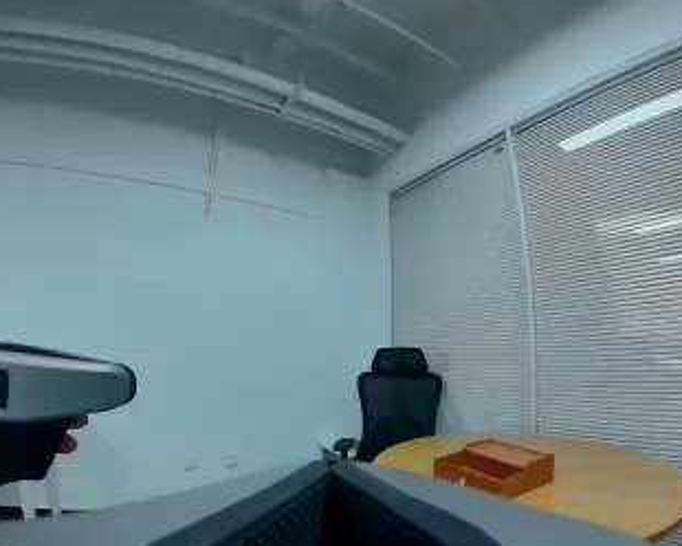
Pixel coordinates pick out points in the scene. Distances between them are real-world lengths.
measured distance the spot at pixel <460, 80> to the spot at pixel <482, 399> = 2.15 m
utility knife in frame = 0
